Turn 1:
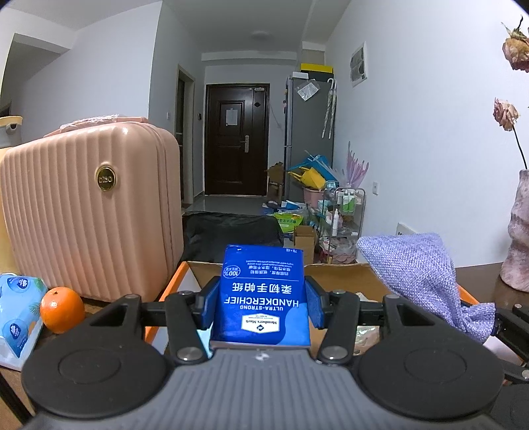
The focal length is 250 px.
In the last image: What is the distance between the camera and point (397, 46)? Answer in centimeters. 104.3
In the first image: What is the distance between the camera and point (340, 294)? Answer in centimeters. 10.4
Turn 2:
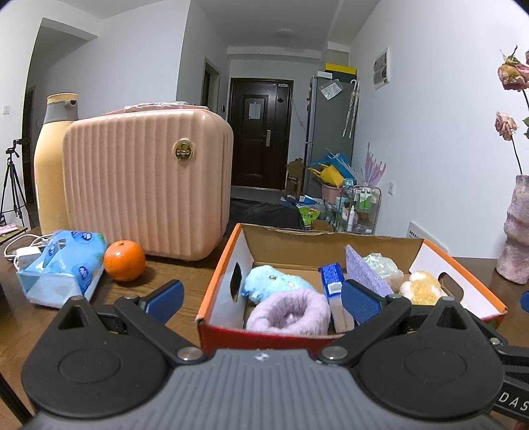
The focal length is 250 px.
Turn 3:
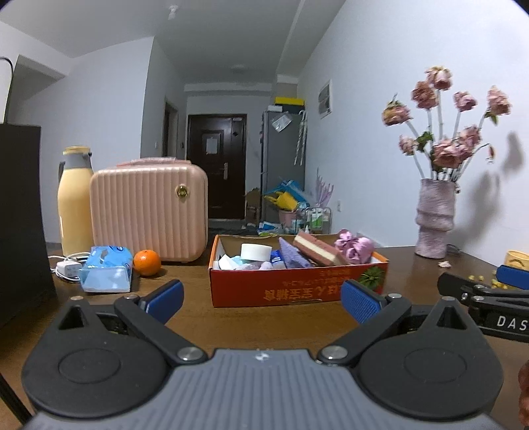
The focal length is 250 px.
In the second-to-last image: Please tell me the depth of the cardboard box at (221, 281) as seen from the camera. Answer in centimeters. 22.8
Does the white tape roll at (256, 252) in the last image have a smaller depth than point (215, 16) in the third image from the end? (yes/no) yes
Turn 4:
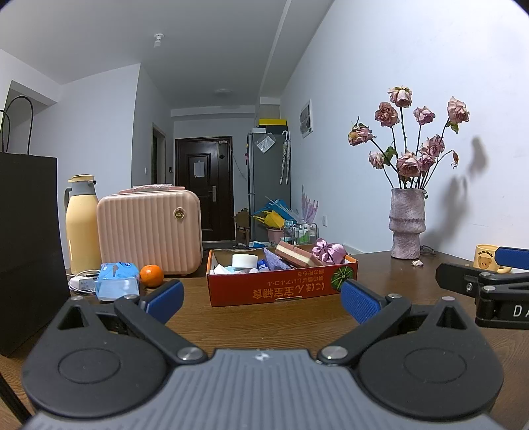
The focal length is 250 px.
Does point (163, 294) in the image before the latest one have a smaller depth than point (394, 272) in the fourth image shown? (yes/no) yes
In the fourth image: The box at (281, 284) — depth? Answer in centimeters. 48.6
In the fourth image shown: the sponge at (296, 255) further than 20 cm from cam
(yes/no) yes
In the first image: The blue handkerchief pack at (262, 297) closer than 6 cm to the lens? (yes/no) no
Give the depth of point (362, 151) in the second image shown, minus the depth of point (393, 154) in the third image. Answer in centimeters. 117.3
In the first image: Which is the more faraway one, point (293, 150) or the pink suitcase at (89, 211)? point (293, 150)
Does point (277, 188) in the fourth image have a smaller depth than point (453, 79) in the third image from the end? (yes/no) no
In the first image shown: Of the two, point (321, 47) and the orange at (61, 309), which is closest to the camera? orange at (61, 309)
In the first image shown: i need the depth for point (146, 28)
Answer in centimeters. 182.1
